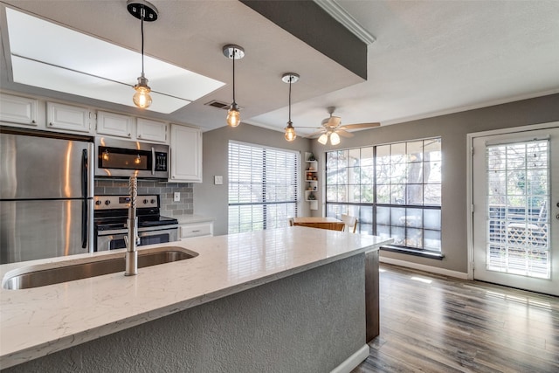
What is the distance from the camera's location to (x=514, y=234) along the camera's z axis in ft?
11.2

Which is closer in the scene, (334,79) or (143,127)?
(334,79)

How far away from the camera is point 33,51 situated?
2014 millimetres

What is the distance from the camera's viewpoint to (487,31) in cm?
195

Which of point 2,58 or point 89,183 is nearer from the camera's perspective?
point 2,58

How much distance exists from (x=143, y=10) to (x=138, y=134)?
6.69 feet

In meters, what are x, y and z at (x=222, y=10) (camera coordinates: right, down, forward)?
(-0.28, -0.87, 1.34)

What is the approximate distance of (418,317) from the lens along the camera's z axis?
268 cm

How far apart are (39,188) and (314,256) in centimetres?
238

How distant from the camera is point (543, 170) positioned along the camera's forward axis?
3221mm

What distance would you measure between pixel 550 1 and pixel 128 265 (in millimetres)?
2773

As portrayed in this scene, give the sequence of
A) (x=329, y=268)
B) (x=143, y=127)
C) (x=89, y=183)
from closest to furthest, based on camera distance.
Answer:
(x=329, y=268) → (x=89, y=183) → (x=143, y=127)

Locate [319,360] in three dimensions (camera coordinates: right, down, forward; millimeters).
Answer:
(250, 1093, 1694)

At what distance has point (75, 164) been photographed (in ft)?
8.11

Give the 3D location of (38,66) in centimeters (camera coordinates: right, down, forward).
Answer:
(-196, -98, 220)

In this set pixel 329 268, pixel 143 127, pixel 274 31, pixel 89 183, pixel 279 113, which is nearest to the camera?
pixel 274 31

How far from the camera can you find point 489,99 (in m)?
3.47

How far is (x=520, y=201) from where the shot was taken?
3.36m

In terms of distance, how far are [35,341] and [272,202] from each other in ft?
14.2

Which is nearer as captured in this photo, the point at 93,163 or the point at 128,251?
the point at 128,251

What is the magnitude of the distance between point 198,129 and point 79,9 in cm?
228

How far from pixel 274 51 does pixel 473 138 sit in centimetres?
339

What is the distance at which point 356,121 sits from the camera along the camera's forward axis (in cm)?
459
